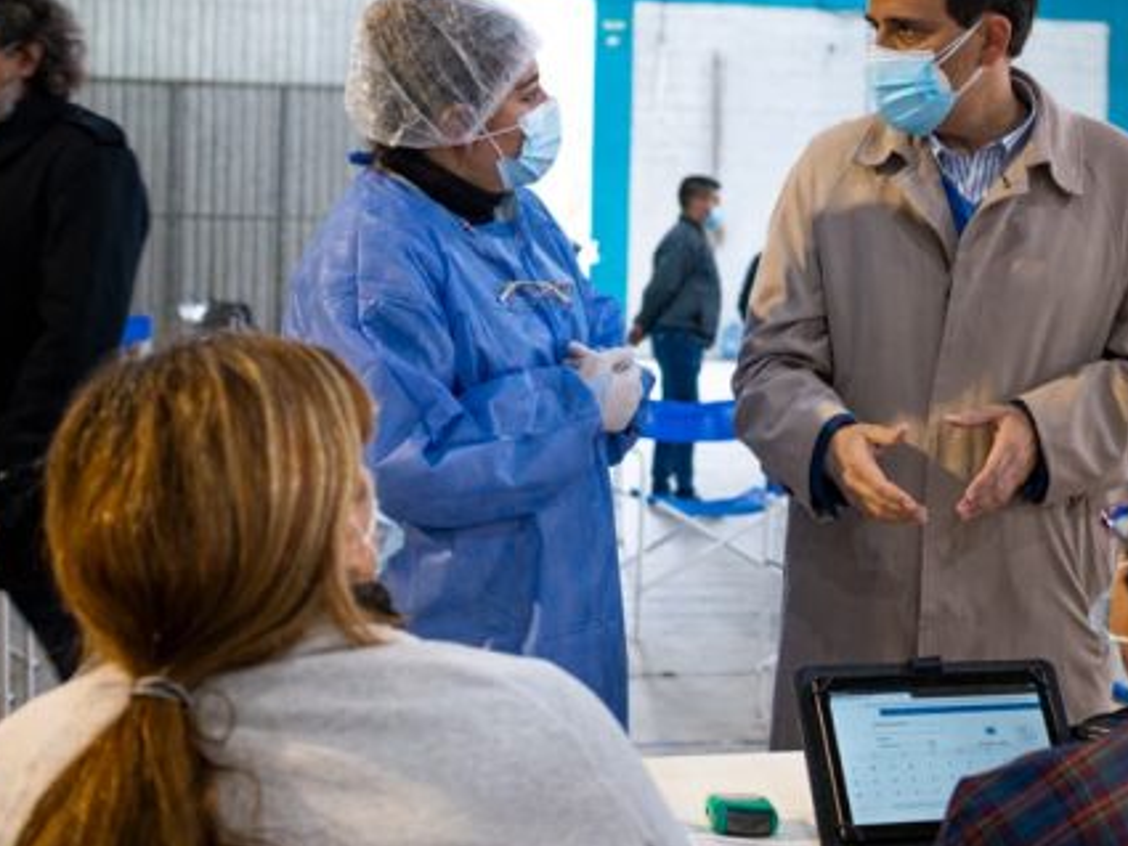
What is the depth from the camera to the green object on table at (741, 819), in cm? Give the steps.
Opposite edges: (706, 815), (778, 817)
Physical size across the view ≈ 7.4 cm
Size in the image = √((778 − 706)² + (817 − 815)²) = 72 px
Focal length ≈ 1760 px
Depth = focal length × physical size ÷ size in the image = 1760 × 7.4 ÷ 72 = 180.9 cm
